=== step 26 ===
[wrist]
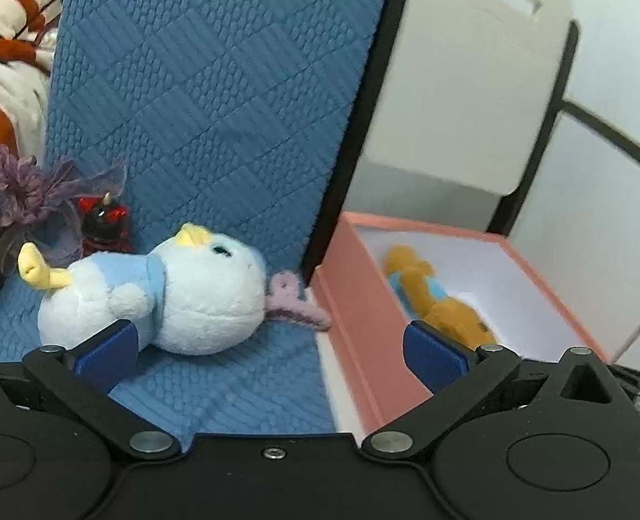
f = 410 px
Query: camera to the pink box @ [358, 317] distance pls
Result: 46.6 centimeters
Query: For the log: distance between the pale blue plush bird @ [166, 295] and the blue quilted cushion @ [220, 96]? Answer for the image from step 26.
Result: 24.2 centimeters
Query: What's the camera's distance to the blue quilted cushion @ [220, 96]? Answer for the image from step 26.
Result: 44.2 centimeters
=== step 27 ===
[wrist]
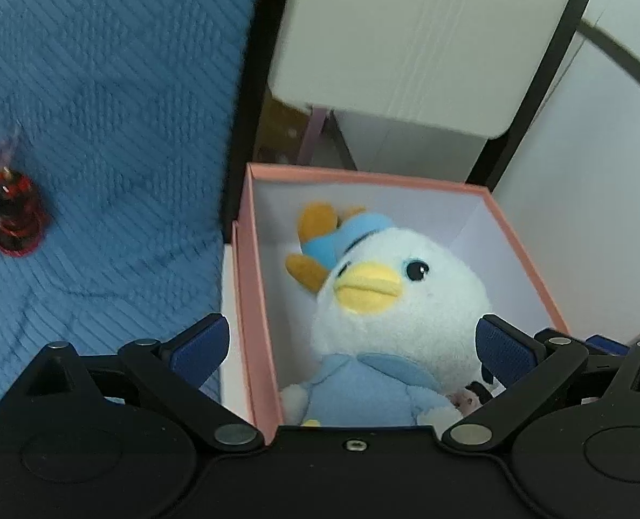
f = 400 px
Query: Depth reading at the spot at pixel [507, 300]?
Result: 46.3 centimeters
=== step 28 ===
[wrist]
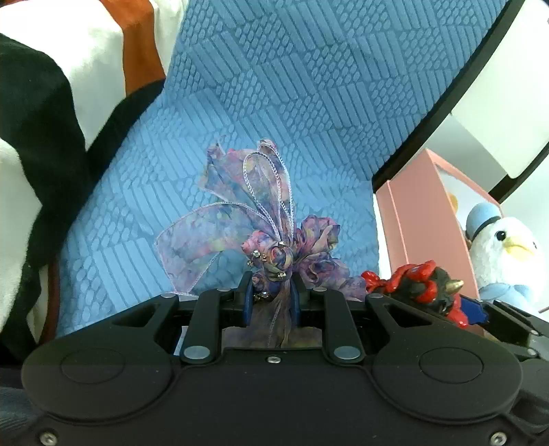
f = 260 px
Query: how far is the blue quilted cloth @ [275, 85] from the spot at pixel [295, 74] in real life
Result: 3.1 centimeters
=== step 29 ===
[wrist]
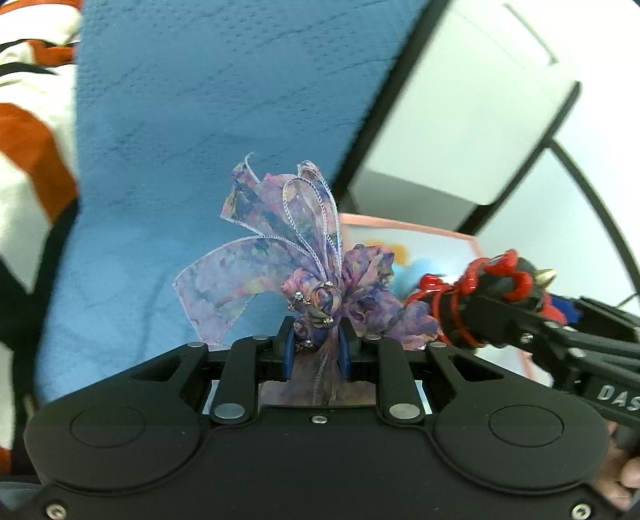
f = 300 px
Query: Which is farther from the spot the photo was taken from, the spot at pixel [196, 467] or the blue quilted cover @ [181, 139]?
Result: The blue quilted cover @ [181, 139]
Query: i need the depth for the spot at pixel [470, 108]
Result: 32.6 centimeters
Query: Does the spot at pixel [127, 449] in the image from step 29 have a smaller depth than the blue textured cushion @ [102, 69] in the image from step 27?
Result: Yes
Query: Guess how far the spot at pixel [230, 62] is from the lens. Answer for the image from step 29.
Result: 25.3 centimeters
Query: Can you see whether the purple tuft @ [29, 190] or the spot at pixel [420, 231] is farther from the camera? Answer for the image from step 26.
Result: The spot at pixel [420, 231]
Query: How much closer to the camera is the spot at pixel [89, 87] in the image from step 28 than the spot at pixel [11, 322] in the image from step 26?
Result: 16.0 centimeters
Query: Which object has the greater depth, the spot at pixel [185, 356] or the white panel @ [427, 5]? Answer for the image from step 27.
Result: The white panel @ [427, 5]
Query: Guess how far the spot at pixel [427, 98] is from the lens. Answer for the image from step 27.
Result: 42.6 centimeters
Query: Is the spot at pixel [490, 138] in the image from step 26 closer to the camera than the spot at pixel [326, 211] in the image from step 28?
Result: No
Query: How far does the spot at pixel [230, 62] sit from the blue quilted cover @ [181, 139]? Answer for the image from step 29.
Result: 11.2 centimeters
